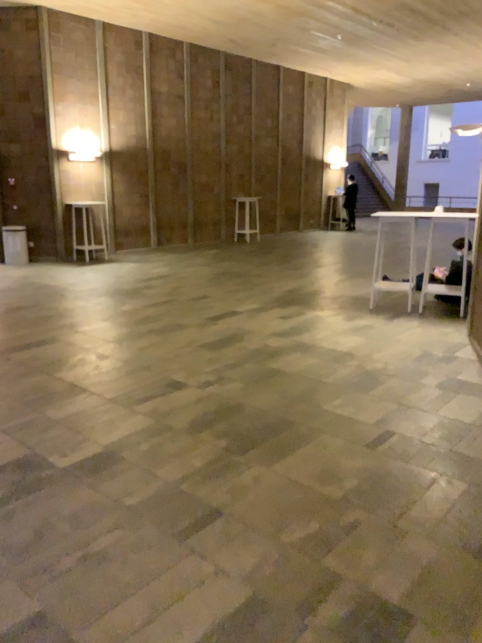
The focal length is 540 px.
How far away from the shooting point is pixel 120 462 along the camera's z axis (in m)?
3.09

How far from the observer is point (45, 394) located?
13.4ft

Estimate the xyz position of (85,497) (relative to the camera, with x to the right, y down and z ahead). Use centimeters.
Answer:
(-79, 93, 275)

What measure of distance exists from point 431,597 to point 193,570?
3.13 ft

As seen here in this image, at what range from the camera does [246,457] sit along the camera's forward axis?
3.17 meters

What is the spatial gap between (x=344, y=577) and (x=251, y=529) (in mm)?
485

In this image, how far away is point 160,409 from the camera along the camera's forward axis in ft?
12.6

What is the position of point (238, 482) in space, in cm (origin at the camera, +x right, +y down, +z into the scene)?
(-1, 90, 290)

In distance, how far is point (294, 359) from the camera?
491 centimetres

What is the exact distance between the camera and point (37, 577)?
2.20 metres

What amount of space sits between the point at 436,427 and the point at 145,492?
1.94 meters

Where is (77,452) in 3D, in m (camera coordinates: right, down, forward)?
(-0.97, 0.82, 3.21)

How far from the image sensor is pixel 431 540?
7.98 ft

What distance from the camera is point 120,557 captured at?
7.59ft

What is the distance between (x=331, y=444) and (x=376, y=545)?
96cm

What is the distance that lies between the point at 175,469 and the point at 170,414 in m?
0.76

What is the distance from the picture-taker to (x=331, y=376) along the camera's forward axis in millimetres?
4477
